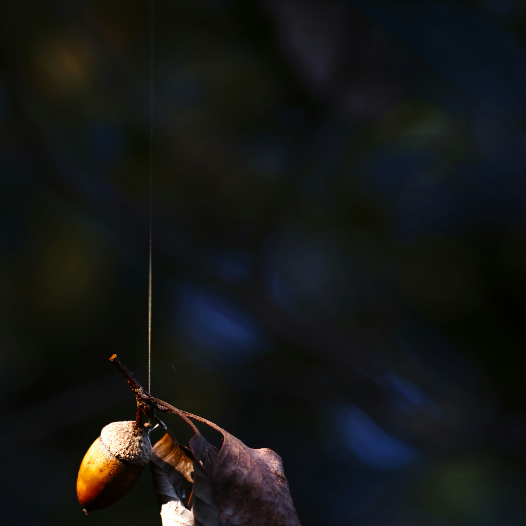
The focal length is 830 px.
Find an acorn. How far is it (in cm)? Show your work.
Location: (112, 464)
Edges: (83, 509), (139, 426)
Size in pixels = sqrt((139 - 83)^2 + (509 - 426)^2) = 100 px
Actual size ≈ 2.5 cm
Distance from the camera = focal length * actual size / size in pixels = 830 * 2.5 / 100 = 20.8 cm
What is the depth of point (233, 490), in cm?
17.9
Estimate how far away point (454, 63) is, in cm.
21.9
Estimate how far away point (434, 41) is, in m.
0.223
